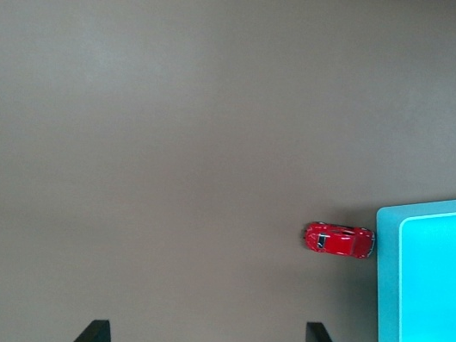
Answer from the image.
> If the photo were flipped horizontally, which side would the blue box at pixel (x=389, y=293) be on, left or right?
left
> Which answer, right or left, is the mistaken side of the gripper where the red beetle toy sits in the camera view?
left
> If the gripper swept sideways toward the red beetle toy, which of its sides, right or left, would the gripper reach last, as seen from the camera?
right
